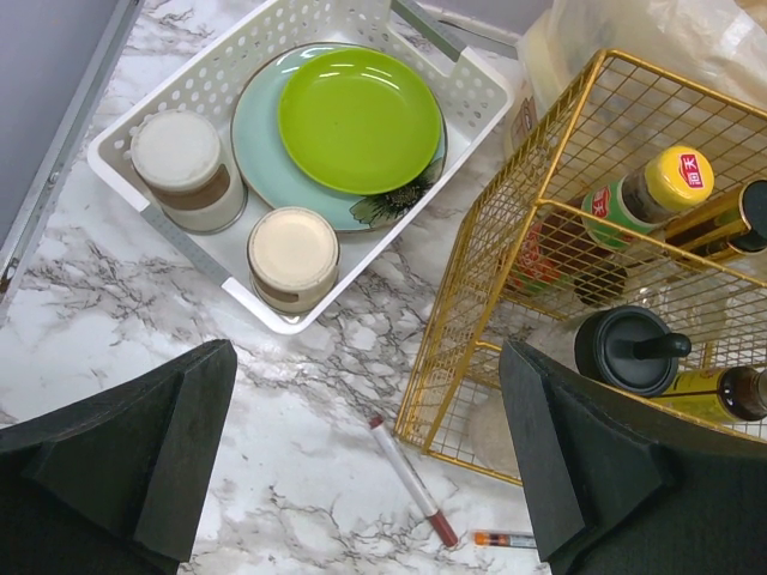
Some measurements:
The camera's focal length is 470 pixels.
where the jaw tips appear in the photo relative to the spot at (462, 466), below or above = Above.
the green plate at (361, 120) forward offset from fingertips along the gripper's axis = 335 mm.
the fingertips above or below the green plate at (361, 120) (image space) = Below.
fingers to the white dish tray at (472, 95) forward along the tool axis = 339 mm.
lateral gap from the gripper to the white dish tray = Right by 87 mm.
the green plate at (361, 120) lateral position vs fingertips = Left by 18 mm.
